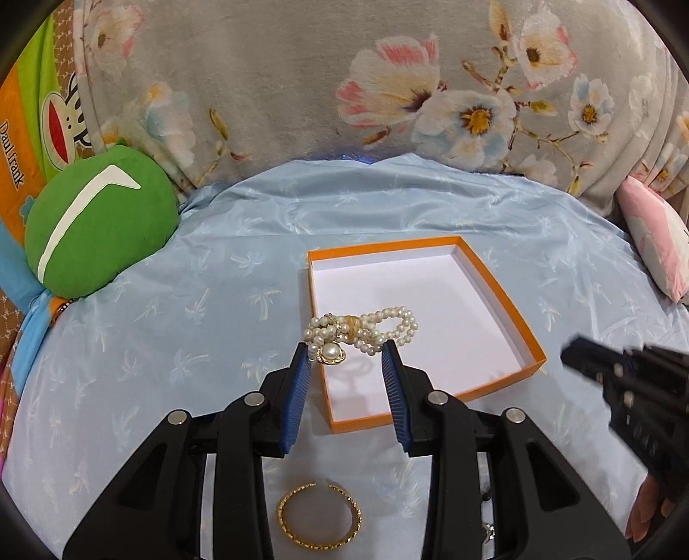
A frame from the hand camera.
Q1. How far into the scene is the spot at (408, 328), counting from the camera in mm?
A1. Around 152 mm.

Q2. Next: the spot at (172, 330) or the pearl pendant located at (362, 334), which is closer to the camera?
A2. The pearl pendant located at (362, 334).

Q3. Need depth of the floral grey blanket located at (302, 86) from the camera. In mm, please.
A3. Around 349 mm.

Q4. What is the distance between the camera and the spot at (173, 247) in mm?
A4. Around 364 mm.

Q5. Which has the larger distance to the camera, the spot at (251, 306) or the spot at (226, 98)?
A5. The spot at (226, 98).

